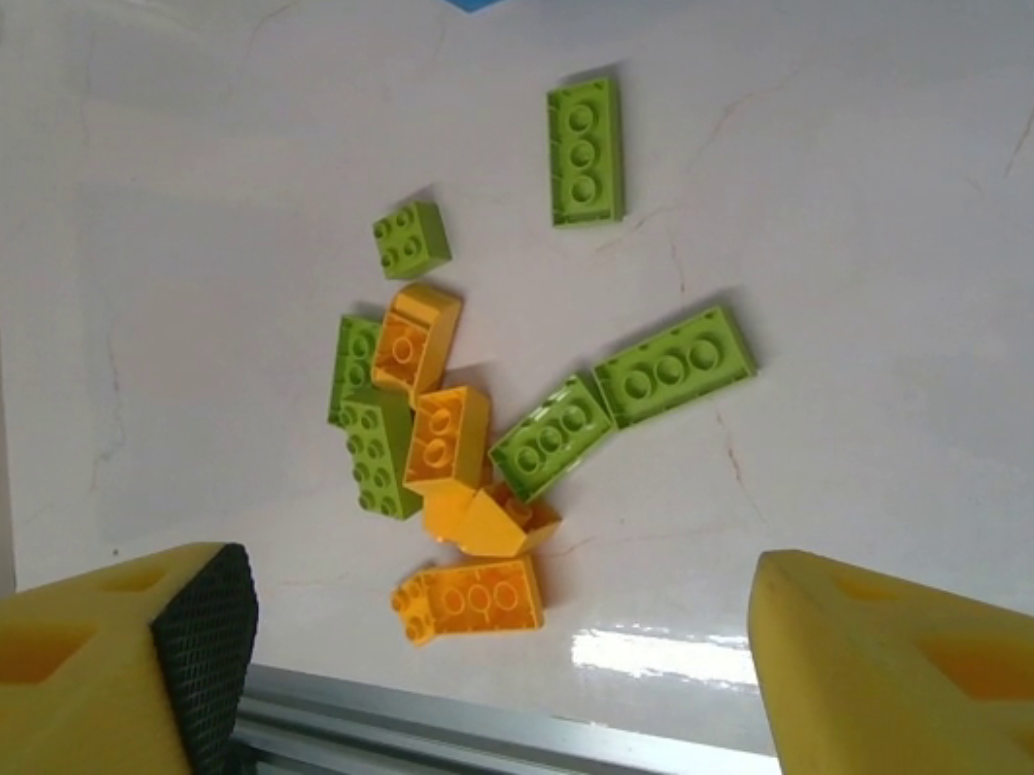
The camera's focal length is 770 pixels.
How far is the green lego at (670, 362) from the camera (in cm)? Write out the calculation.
True size ≈ 3.0 cm
Edges: (659, 334), (687, 400)
Size in the image = √((687 - 659)² + (400 - 334)²) = 72 px
Depth = focal length × true size / size in the image = 770 × 3.0 / 72 = 32.1 cm
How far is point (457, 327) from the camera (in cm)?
39.6
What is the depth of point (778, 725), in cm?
8.6
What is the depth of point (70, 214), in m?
0.631
